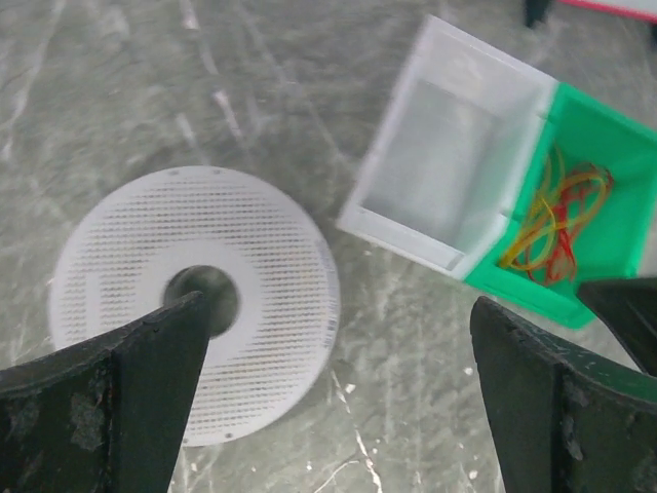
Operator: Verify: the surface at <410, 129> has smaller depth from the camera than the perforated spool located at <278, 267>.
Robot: no
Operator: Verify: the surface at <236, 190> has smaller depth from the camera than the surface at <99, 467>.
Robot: no
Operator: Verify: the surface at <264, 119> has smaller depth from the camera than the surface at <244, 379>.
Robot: no
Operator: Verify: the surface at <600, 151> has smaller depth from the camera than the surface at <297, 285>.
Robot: no
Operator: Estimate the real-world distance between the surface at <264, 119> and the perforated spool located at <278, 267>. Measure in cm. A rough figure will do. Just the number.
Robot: 15
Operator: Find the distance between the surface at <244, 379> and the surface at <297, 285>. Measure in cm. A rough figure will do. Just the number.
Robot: 8
